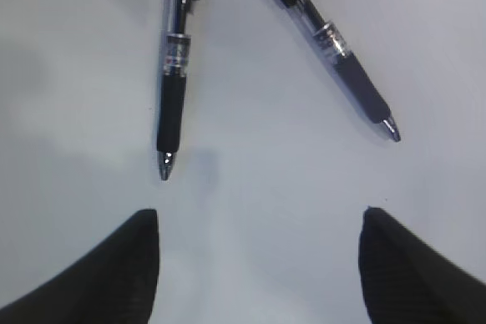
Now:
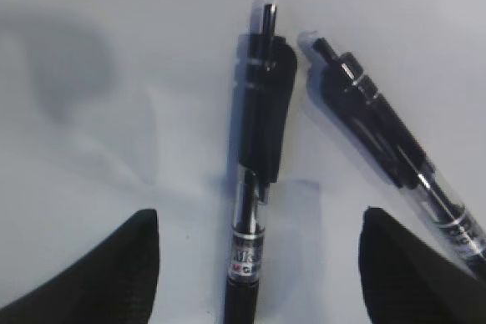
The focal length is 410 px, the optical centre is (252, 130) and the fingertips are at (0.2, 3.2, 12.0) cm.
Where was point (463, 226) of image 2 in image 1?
[329, 31]
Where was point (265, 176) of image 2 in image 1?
out of view
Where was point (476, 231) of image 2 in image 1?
[338, 37]
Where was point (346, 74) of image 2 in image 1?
out of view
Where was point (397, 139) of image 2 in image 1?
out of view
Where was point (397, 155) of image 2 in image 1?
out of view
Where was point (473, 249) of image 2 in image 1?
[337, 49]
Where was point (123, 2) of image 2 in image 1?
out of view
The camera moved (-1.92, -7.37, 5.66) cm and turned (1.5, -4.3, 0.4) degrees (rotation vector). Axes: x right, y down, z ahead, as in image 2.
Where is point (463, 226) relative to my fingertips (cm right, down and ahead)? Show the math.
In image 1: (329, 31)
Lens distortion: small
Without the rotation = (329, 31) rotated by (-1.5, 4.3, -0.4) degrees = (360, 40)
Parallax in y = 40 - 226 = -186 px
Pixels from centre = 40 - 130 = -90 px
Depth = (focal length * move down - pixels from centre * move ahead) / parallax = (410 * (-7.37) - (-90) * 5.66) / (-186) = (-3021.7 - (-509.4)) / (-186) = -2512.3 / (-186) = 13.5 cm
Right of the camera = (x - centre x) * depth / focal length = (463 - 252) * 13.5 / 410 = 6.9 cm
Down from the camera = (y - centre y) * depth / focal length = (226 - 130) * 13.5 / 410 = 3.2 cm
From the fingertips = (right, down, depth) - fingertips = (6.9, 3.2, 13.5) - (0.2, 3.2, 12.0) = (6.7, 0.0, 1.5) cm
Is that point where the fingertips would close? no
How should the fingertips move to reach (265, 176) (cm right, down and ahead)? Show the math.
In image 1: out of view, so can't triangulate
Depth ≈ 13.3 cm
Right of the camera = (x - centre x) * depth / focal length = (265 - 252) * 13.3 / 410 = 0.4 cm
Down from the camera = (y - centre y) * depth / focal length = (176 - 130) * 13.3 / 410 = 1.5 cm
From the fingertips = (right, down, depth) - fingertips = (0.4, 1.5, 13.3) - (0.2, 3.2, 12.0) = (0.2, -1.7, 1.3) cm
Is that point where the fingertips would close? no
